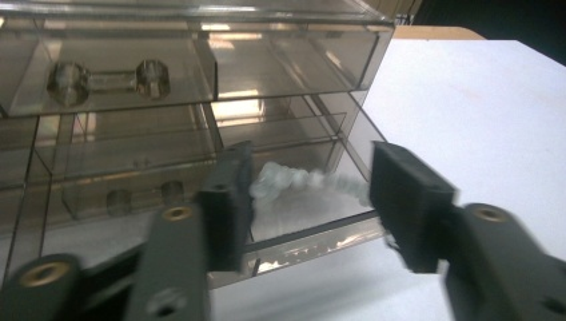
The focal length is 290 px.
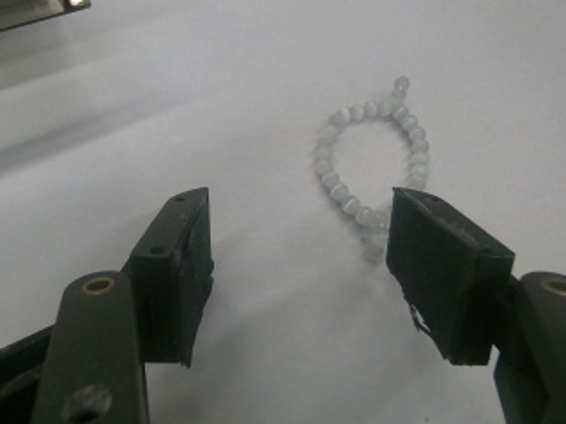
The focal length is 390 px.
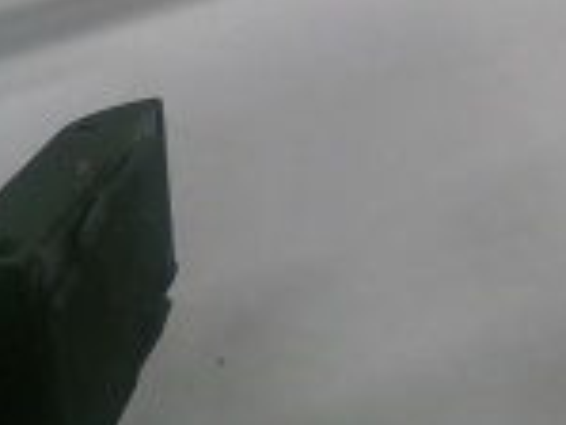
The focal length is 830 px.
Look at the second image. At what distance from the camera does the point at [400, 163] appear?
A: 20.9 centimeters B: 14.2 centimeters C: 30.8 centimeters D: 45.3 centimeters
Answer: B
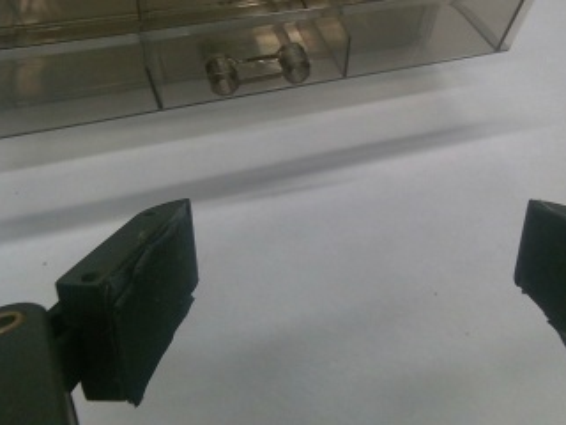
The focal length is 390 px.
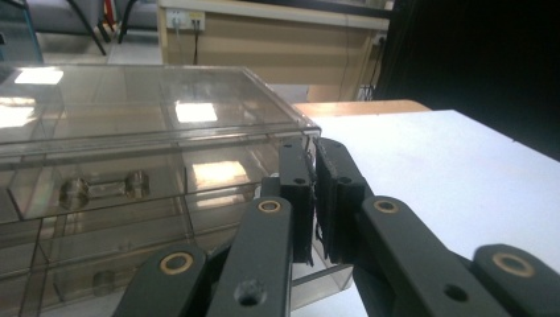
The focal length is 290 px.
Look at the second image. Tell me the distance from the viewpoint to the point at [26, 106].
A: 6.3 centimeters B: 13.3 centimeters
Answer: B
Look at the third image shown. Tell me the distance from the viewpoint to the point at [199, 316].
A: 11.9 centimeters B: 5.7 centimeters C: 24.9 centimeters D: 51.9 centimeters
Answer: A
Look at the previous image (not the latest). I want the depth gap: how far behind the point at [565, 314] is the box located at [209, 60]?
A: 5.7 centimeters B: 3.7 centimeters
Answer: A
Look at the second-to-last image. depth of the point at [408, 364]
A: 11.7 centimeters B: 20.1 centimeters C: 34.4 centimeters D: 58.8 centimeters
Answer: A
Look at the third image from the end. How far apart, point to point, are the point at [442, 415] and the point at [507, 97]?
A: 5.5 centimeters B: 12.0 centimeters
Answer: A
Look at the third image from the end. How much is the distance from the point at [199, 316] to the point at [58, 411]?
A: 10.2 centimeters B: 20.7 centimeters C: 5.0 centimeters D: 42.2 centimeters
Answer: C
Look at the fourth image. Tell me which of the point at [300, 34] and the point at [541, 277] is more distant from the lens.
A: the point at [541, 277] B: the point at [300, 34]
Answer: B
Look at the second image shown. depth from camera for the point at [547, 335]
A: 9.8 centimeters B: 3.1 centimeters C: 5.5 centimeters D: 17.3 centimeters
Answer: C
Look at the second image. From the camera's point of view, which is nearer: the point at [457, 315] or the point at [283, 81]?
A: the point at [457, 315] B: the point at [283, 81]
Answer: A
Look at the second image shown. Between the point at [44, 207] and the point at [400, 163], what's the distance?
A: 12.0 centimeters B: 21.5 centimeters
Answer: A
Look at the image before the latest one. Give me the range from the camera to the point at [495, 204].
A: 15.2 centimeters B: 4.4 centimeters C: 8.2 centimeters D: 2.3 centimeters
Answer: A
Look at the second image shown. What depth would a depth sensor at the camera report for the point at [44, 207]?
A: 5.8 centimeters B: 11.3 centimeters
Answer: B
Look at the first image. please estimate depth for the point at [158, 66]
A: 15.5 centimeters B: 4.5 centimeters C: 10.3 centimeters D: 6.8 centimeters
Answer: C
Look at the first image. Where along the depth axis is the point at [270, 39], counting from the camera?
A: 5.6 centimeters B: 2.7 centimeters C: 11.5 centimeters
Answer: C
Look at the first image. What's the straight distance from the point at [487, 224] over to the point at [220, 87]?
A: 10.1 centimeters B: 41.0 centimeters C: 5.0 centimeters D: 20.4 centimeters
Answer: A
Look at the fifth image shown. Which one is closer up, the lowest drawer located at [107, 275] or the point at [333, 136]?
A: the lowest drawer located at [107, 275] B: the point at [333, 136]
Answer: A
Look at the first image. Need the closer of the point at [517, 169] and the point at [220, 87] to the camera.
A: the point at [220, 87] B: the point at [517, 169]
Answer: A
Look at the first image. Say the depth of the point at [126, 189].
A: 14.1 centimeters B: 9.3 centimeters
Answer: A
